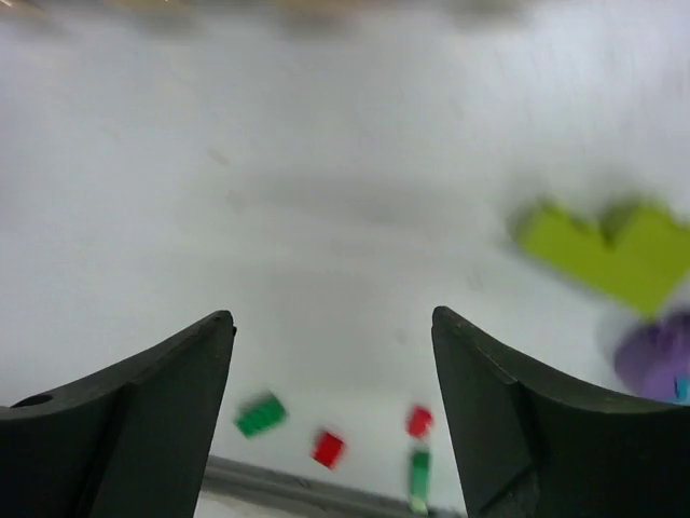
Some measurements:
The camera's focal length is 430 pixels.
Moving straight along its axis, the tool tip reaches the level of the small green brick at column 266, row 414 after 17 mm.
The left-right offset of the small green brick at column 266, row 414 with respect to the end effector is 45 mm to the left.
